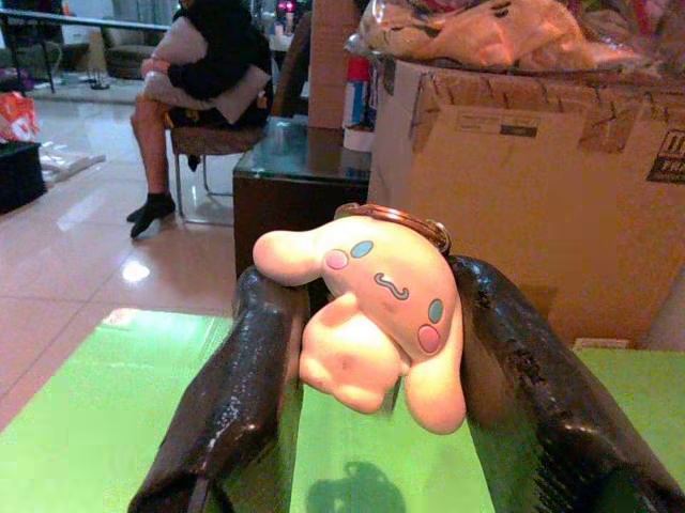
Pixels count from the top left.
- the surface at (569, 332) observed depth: 0.498 meters
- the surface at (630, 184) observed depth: 0.416 meters
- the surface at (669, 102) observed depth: 0.385 meters
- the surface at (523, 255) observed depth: 0.451 meters
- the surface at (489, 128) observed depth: 0.391 meters
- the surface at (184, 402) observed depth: 0.062 meters
